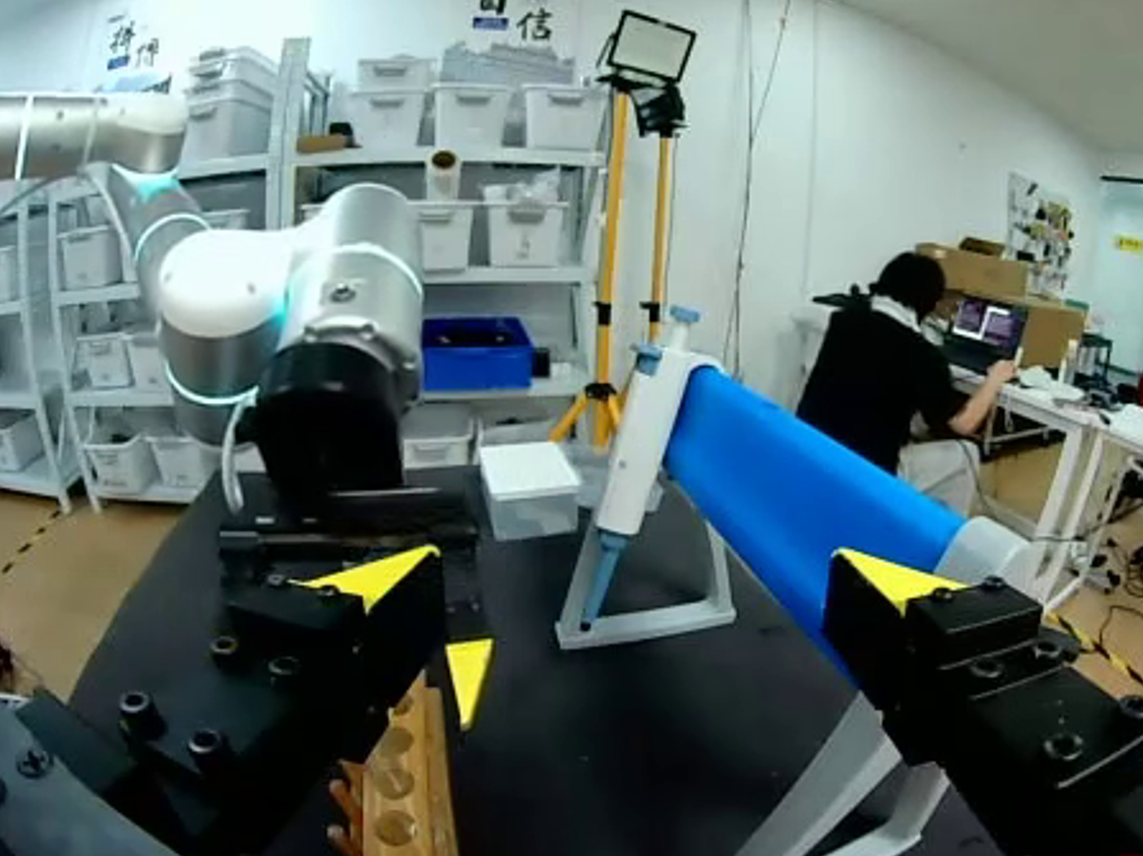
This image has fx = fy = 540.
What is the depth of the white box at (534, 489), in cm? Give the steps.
Real span ≈ 10.6 cm
Endpoints: (486, 495), (580, 484)
Span in pixels = √((580 - 486)² + (495 - 484)²) = 95 px
Distance from the camera = focal length · real span / span in pixels = 540 · 10.6 / 95 = 60.3 cm
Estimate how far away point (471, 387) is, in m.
1.81
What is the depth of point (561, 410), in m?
2.38
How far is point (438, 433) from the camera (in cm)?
201.2
